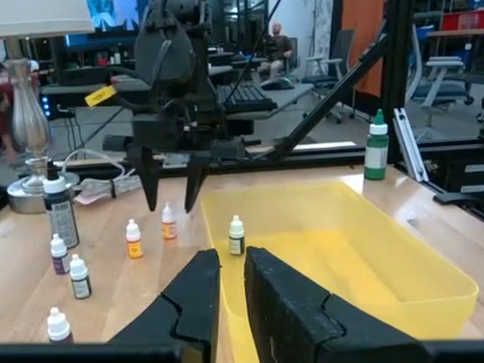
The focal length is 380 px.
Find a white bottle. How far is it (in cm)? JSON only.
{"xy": [78, 271], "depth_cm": 39.9}
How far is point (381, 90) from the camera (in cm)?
69.1
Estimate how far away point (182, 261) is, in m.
0.467
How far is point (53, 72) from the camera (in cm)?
127.9
